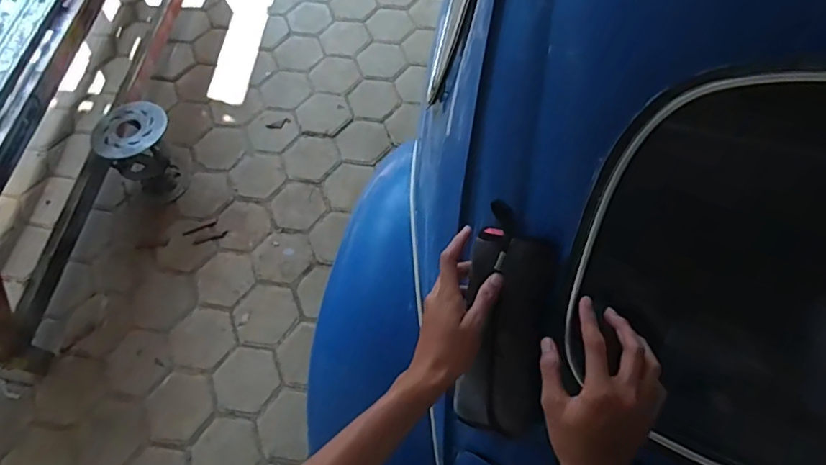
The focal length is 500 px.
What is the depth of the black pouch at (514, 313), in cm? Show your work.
Endpoints: (508, 206), (482, 429)
Physical size ≈ 24.4 cm
Apparent size = √((508 - 482)² + (429 - 206)²) = 225 px
Distance = focal length · physical size / apparent size = 500 · 24.4 / 225 = 54.2 cm
